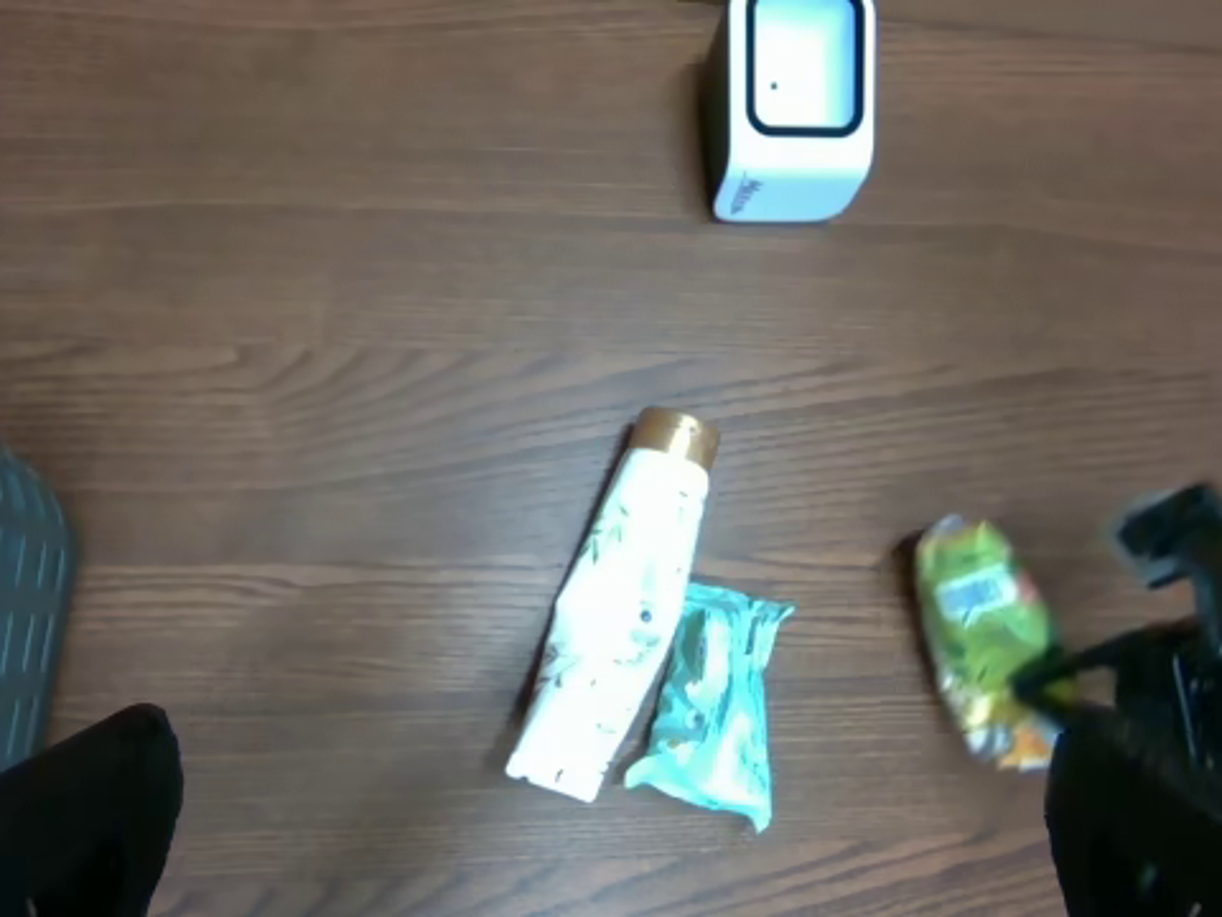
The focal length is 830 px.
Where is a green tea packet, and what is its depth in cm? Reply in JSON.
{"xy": [706, 765], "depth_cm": 42.5}
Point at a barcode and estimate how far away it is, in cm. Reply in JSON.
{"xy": [978, 594], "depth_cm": 44.6}
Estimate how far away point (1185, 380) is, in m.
0.559
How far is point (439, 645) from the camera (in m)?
0.451
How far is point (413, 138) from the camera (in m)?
0.508
